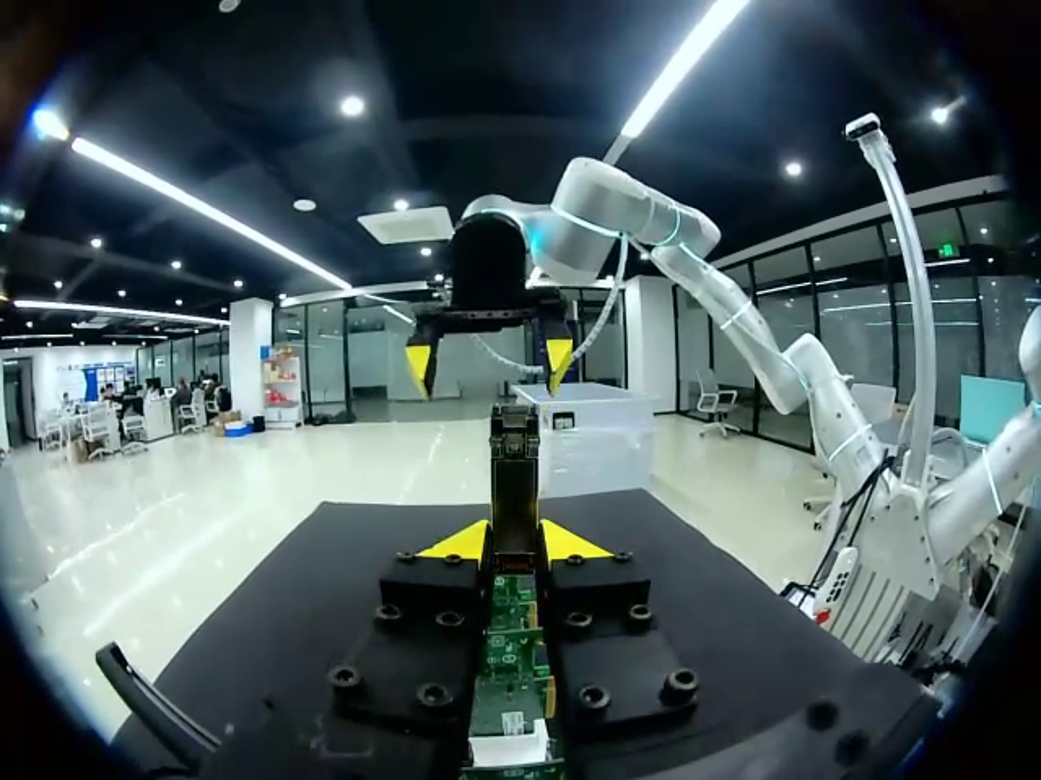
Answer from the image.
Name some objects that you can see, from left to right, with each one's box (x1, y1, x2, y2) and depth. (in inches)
white shelf: [262, 354, 303, 429], 191.8 in
white storage box: [512, 384, 654, 497], 95.6 in
white office chair: [696, 367, 740, 439], 167.0 in

